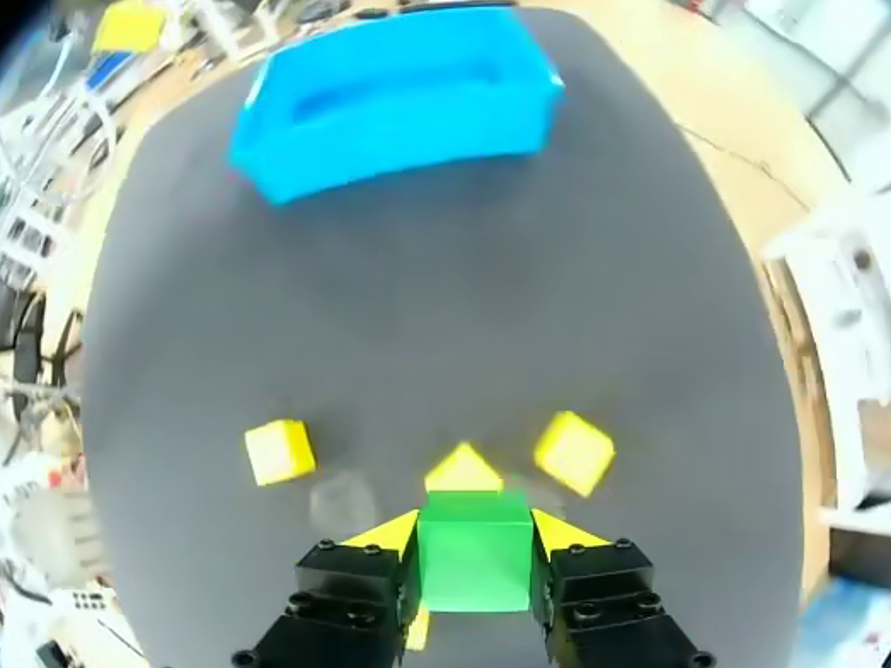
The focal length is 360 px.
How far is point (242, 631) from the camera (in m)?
0.181
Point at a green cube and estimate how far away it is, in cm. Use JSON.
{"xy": [474, 534], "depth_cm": 11.0}
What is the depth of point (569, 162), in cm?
23.1
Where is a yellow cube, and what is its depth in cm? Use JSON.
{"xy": [573, 452], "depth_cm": 17.6}
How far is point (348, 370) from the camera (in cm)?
21.0
